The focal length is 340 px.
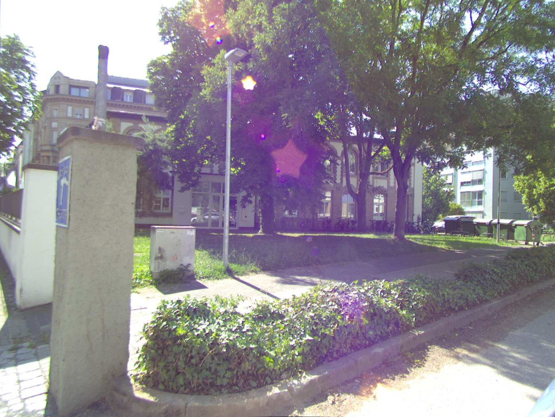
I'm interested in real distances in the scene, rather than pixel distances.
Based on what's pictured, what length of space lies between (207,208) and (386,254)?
17.6 m

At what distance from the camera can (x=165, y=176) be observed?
21931mm

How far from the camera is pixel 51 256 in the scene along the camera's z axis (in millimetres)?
8133

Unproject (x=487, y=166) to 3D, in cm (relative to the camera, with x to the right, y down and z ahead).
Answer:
(3141, -600, 5012)

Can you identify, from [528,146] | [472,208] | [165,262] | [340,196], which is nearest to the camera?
[165,262]

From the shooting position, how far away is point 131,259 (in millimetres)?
8380

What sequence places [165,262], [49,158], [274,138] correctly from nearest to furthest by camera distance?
[165,262]
[274,138]
[49,158]

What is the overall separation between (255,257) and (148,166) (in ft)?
38.9

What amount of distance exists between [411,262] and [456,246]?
20.4 feet

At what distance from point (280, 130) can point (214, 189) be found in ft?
52.0

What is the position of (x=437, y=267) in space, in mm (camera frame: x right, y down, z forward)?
(4119, 1444, 8683)

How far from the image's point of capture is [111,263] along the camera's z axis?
7.53m

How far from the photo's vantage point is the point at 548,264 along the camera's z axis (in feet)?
25.5

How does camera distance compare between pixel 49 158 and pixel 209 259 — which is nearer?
pixel 209 259

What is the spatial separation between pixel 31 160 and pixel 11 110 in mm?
44156

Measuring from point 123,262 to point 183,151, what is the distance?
11.1 metres

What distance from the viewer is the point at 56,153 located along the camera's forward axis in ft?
159

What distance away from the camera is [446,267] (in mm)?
8634

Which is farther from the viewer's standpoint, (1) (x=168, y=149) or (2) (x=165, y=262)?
(1) (x=168, y=149)

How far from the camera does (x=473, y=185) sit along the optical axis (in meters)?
52.5

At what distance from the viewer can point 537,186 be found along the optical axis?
35.4m

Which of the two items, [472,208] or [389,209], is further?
[472,208]

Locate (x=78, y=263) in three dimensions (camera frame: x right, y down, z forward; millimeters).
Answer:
(-4153, 1099, 7413)
